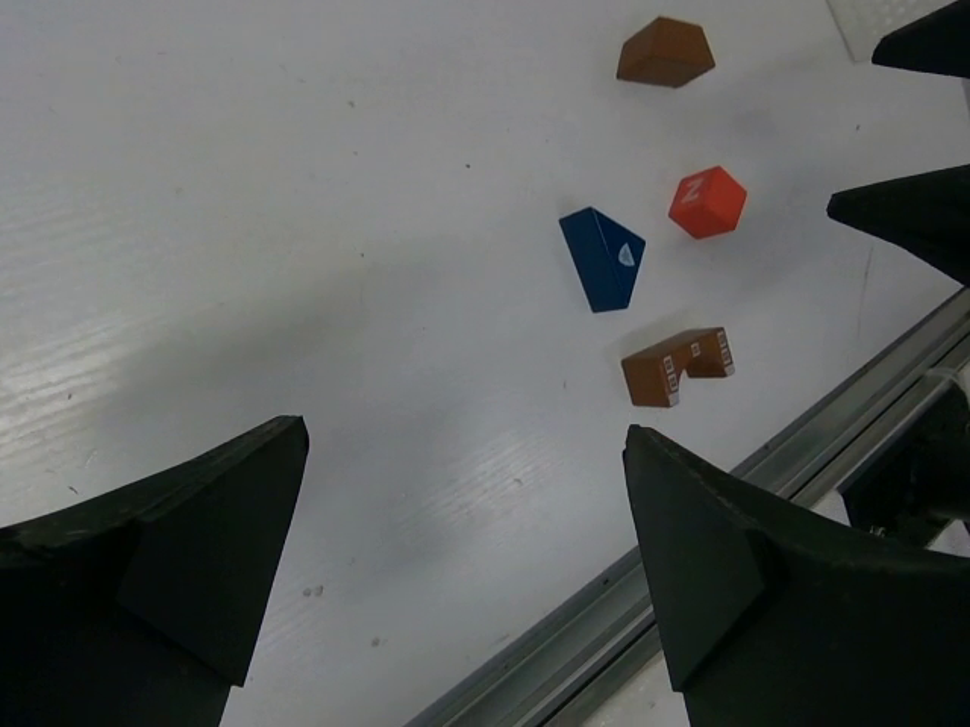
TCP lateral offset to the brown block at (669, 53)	right by 4 inches
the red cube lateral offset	right by 5 inches
